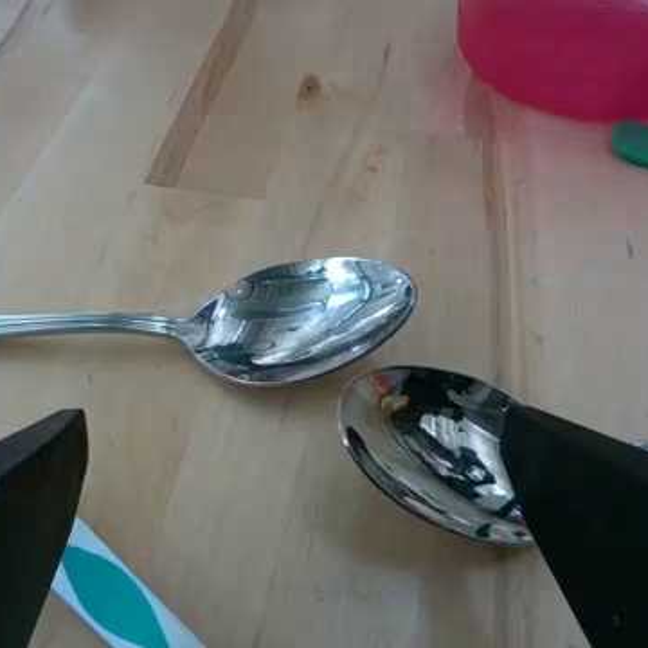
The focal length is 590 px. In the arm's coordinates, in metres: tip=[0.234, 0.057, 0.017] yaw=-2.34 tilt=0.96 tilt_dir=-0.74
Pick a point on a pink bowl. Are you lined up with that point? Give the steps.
Pink bowl: pixel (594, 60)
Spot straight below the gripper: (291, 501)
Gap right in the image ≈ 0.109 m
Gap up in the image ≈ 0.140 m
Image right, in the arm's axes = (cos(yaw), sin(yaw)) = (cos(-2.34), sin(-2.34)) = (-0.696, -0.718)
Image up, in the arm's axes = (-sin(yaw), cos(yaw)) = (0.718, -0.696)
Move = gap right × image right + gap up × image up = 0.109 × (-0.696, -0.718) + 0.140 × (0.718, -0.696) = (0.025, -0.176) m
Target = tip + move = (0.234, 0.057) + (0.025, -0.176) = (0.259, -0.119) m
Length of the move = √(0.025² + (-0.176)²) = 0.178 m
Lined up (within 0.02 m)? 0.178 ≥ 0.02, so no
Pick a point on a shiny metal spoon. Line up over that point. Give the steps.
Shiny metal spoon: pixel (303, 315)
Spot straight below the gripper: (291, 501)
Gap right in the image ≈ 0.004 m
Gap up in the image ≈ 0.043 m
Image right, in the arm's axes = (cos(yaw), sin(yaw)) = (cos(-2.34), sin(-2.34)) = (-0.696, -0.718)
Image up, in the arm's axes = (-sin(yaw), cos(yaw)) = (0.718, -0.696)
Move = gap right × image right + gap up × image up = 0.004 × (-0.696, -0.718) + 0.043 × (0.718, -0.696) = (0.028, -0.033) m
Target = tip + move = (0.234, 0.057) + (0.028, -0.033) = (0.262, 0.024) m
Length of the move = √(0.028² + (-0.033)²) = 0.043 m
Already lined up (within 0.02 m)? 0.043 ≥ 0.02, so no
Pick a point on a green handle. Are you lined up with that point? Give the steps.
Green handle: pixel (647, 146)
Spot straight below the gripper: (291, 501)
Gap right in the image ≈ 0.133 m
Gap up in the image ≈ 0.124 m
Image right, in the arm's axes = (cos(yaw), sin(yaw)) = (cos(-2.34), sin(-2.34)) = (-0.696, -0.718)
Image up, in the arm's axes = (-sin(yaw), cos(yaw)) = (0.718, -0.696)
Move = gap right × image right + gap up × image up = 0.133 × (-0.696, -0.718) + 0.124 × (0.718, -0.696) = (-0.004, -0.182) m
Target = tip + move = (0.234, 0.057) + (-0.004, -0.182) = (0.230, -0.125) m
Length of the move = √((-0.004)² + (-0.182)²) = 0.182 m
Lined up (within 0.02 m)? 0.182 ≥ 0.02, so no
